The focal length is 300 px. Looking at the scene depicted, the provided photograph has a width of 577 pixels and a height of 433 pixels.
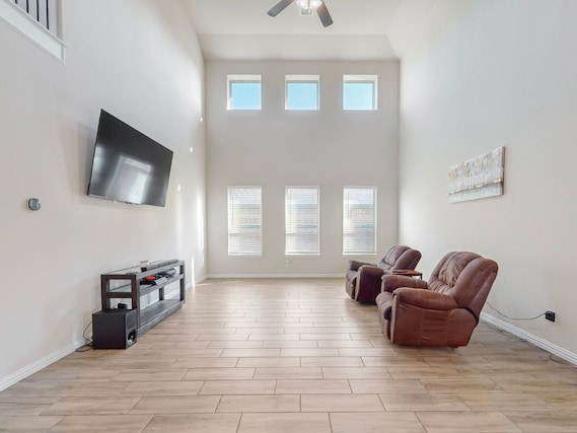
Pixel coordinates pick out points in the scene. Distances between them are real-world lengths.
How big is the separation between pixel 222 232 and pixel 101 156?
13.9ft

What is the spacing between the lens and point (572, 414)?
2.05 metres

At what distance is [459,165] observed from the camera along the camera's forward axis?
454 centimetres

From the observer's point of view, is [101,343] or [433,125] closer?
[101,343]

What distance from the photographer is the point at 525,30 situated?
3.29m

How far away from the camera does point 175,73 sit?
5435 mm

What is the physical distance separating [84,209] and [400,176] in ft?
20.8

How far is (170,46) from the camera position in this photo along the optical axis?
206 inches

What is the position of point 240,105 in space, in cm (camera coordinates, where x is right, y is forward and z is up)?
(-118, 732, 274)

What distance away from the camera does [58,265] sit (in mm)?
2761

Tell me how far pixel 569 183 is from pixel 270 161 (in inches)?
214

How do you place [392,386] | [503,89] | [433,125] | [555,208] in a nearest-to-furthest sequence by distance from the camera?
[392,386]
[555,208]
[503,89]
[433,125]

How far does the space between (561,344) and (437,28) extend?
515 centimetres

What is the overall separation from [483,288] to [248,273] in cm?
513

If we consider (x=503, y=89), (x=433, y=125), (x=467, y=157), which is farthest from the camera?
(x=433, y=125)

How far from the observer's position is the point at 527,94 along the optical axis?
3.27m

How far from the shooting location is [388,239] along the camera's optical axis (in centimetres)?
722

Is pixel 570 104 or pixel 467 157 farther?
pixel 467 157

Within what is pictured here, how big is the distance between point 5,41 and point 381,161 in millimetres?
6659

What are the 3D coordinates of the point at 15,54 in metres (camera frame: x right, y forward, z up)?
(-2.21, 2.37, 1.31)

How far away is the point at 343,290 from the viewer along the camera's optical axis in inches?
229

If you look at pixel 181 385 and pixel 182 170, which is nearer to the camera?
pixel 181 385

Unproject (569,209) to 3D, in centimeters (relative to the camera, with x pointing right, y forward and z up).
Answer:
(259, 277, 7)
